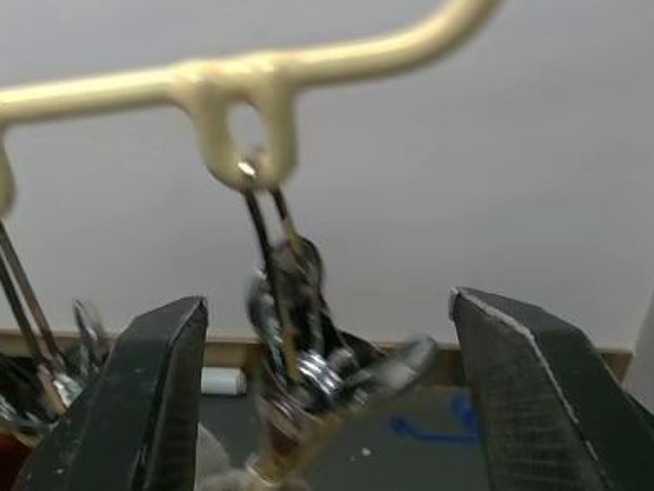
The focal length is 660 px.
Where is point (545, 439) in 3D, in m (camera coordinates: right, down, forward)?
(0.024, 0.022, 0.074)

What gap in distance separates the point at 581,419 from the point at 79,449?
0.05m

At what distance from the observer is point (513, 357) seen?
3.34 inches

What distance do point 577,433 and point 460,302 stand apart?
0.04 m

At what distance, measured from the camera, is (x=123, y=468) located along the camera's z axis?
62mm

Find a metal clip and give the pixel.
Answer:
(317, 377)

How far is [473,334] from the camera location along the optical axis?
9.9cm

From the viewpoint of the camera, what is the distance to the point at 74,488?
0.199 ft

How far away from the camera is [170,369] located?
7.6cm

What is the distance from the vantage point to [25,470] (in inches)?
2.57

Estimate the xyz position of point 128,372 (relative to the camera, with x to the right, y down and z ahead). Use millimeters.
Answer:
(-23, 15, 75)

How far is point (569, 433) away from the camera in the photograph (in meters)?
0.07

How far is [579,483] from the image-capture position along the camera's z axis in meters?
0.07
